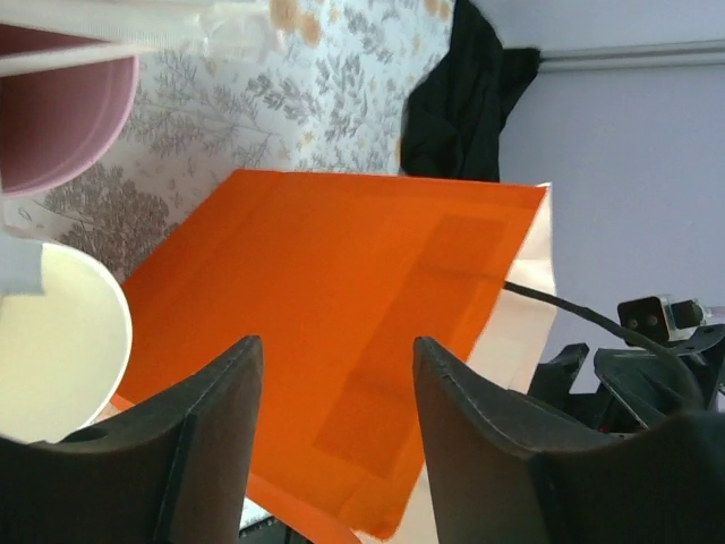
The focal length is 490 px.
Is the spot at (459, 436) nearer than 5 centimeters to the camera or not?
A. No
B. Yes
A.
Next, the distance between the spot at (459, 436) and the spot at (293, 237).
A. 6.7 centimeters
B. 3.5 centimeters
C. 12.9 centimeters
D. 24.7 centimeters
D.
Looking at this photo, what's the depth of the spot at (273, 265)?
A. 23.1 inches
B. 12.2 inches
B.
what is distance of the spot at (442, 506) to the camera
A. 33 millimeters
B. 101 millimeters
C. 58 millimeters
B.
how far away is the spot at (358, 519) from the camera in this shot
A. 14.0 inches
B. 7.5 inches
B.
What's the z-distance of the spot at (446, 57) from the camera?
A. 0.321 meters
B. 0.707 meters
B.
